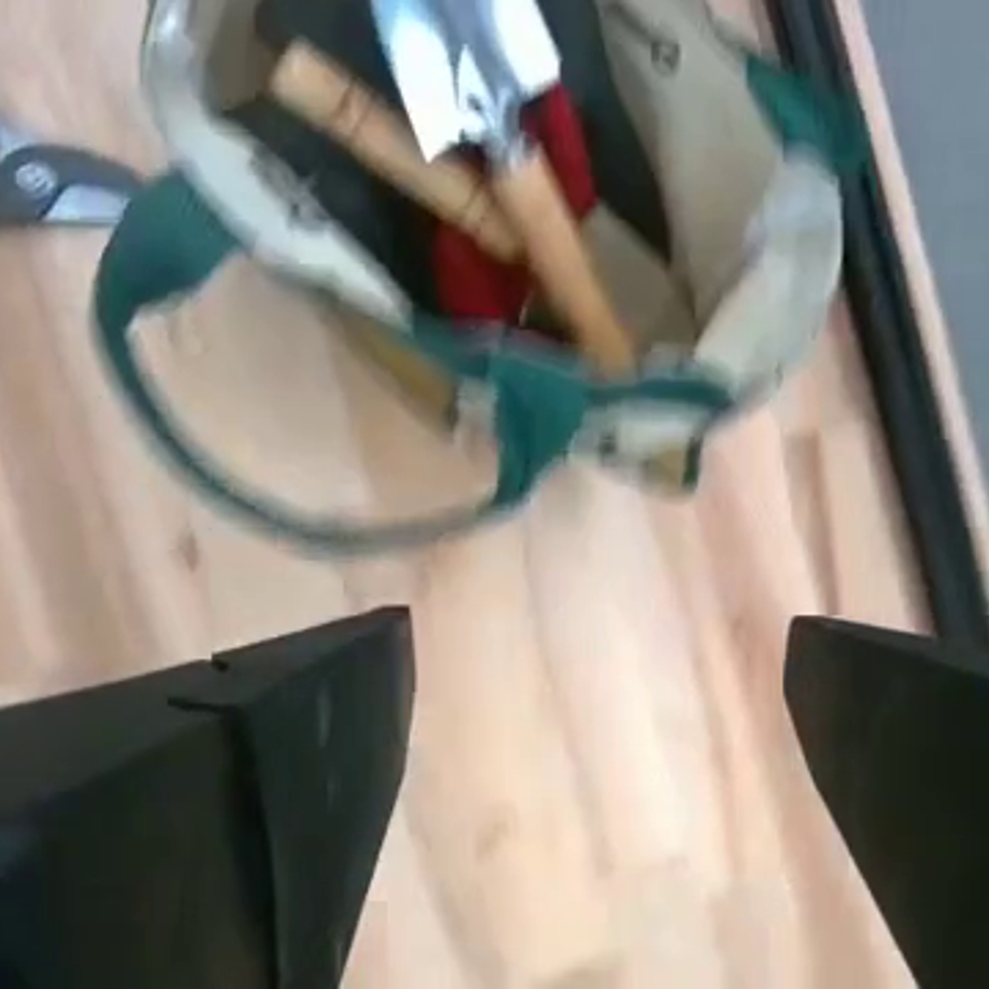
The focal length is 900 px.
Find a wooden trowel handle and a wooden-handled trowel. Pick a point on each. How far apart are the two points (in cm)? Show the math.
Wooden trowel handle: at (314, 86), depth ≈ 25.8 cm
Wooden-handled trowel: at (468, 45), depth ≈ 25.4 cm
Offset in the image plane ≈ 4.6 cm
Depth offset = 25.8 - 25.4 = 0.4 cm
Total distance = sqrt(offset in the image plane^2 + depth offset^2) = sqrt(4.6^2 + 0.4^2) = 4.6 cm
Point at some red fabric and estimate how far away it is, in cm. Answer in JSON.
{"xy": [484, 287], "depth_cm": 28.4}
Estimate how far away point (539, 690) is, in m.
0.372
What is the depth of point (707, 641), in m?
0.387
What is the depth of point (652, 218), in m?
0.289
